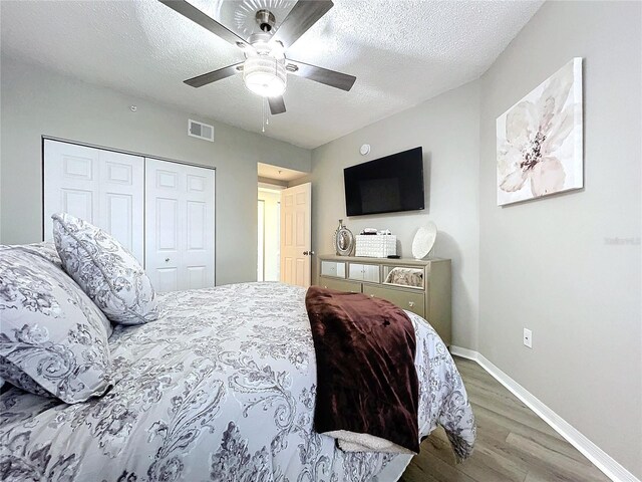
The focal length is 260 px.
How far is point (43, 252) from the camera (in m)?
1.041
